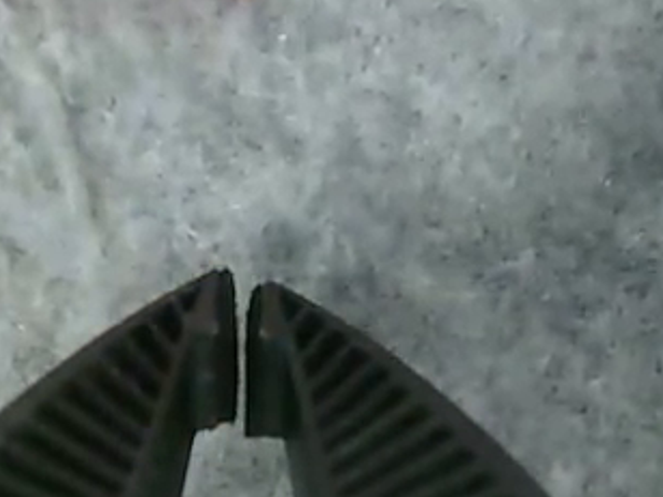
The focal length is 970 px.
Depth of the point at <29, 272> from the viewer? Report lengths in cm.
13.8 centimeters
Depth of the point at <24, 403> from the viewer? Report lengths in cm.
10.2 centimeters
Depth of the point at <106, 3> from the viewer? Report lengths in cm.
13.5 centimeters
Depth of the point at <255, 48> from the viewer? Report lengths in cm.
13.9 centimeters
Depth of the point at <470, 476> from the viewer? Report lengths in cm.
9.6 centimeters
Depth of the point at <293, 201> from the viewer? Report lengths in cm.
14.2 centimeters
